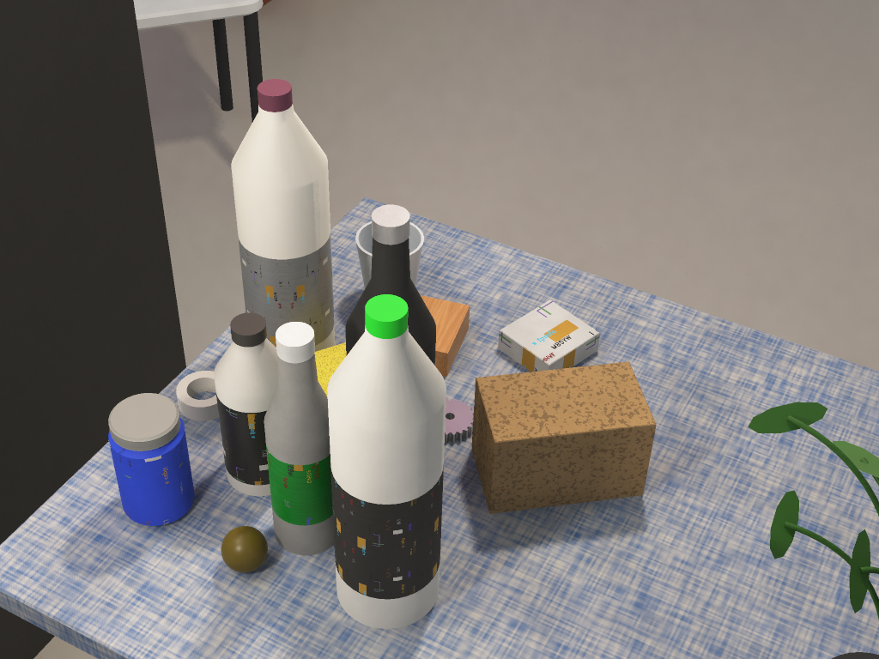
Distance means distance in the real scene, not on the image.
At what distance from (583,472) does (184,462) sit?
13.91 inches

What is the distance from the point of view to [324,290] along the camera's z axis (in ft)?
4.050

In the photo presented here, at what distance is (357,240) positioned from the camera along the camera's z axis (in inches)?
52.21

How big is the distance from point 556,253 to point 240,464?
1.538 meters

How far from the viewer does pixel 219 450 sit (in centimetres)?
120.9

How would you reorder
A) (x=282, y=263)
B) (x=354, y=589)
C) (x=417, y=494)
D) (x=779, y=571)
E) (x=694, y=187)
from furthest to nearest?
(x=694, y=187) → (x=282, y=263) → (x=779, y=571) → (x=354, y=589) → (x=417, y=494)

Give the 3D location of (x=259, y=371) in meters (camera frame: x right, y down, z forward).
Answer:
(-0.153, 0.035, 1.082)

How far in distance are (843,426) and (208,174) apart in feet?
6.007

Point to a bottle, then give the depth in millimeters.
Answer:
(387, 471), 933 millimeters

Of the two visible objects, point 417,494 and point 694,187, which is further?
point 694,187

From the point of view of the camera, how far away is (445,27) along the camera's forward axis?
3329mm

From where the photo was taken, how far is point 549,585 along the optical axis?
1.096 meters

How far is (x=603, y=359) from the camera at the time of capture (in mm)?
1319

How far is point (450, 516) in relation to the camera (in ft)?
3.782

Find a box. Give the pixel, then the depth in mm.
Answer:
[561,437], 1105 mm

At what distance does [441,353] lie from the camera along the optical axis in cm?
127.6

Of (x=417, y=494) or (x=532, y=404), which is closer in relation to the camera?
(x=417, y=494)

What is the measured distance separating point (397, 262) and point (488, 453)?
22.0cm

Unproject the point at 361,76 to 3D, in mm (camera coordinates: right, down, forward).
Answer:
(-191, -621, 3122)
